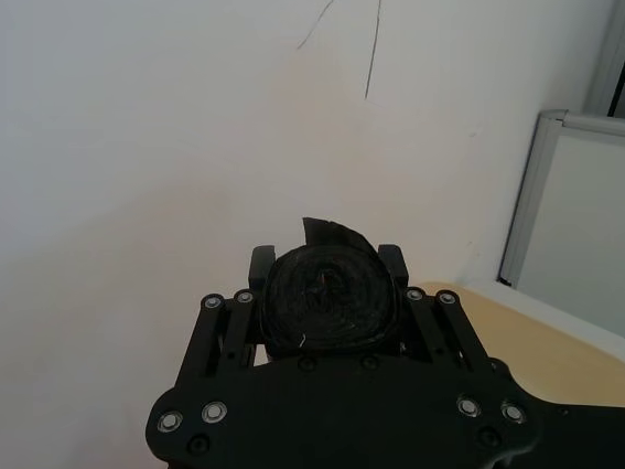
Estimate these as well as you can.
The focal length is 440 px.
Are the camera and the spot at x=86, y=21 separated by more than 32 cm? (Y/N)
N
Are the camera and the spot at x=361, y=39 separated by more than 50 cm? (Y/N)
N
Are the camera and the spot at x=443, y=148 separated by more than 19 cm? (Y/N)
Y
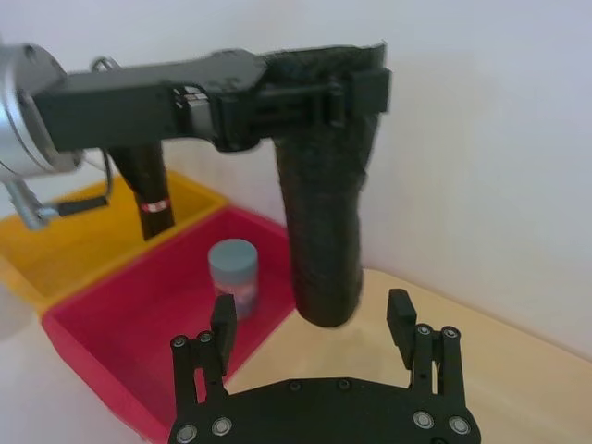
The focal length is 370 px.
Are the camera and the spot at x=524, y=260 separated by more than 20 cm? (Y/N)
Y
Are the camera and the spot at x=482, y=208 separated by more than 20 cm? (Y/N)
Y
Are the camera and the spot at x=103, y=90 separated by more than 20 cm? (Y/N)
N
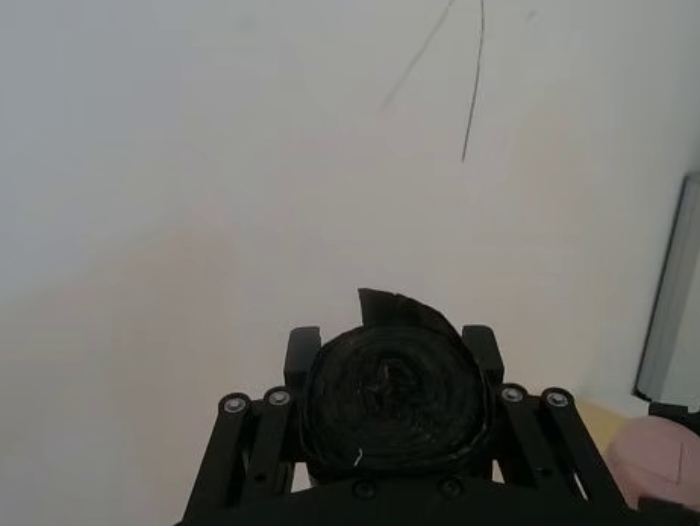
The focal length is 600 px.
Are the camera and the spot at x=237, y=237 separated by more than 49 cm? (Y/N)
N
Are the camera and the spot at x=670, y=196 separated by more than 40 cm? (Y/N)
Y
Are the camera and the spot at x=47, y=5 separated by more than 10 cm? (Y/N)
Y
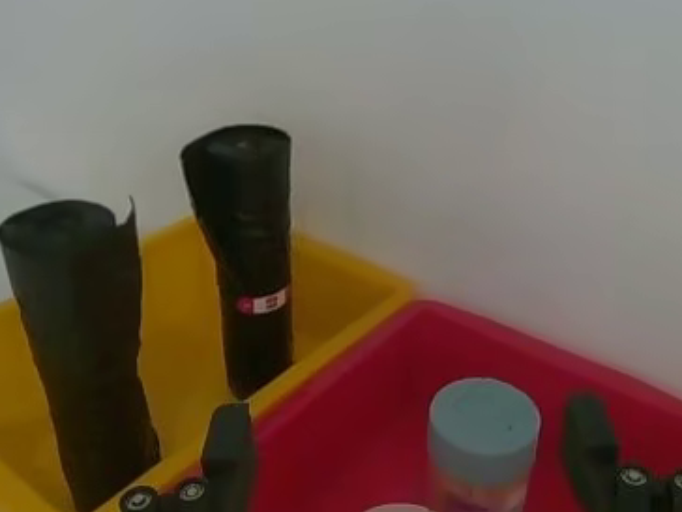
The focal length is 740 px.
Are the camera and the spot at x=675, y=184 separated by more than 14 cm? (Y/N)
Y
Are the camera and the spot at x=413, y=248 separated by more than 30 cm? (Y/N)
Y
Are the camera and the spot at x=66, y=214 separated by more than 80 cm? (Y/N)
N
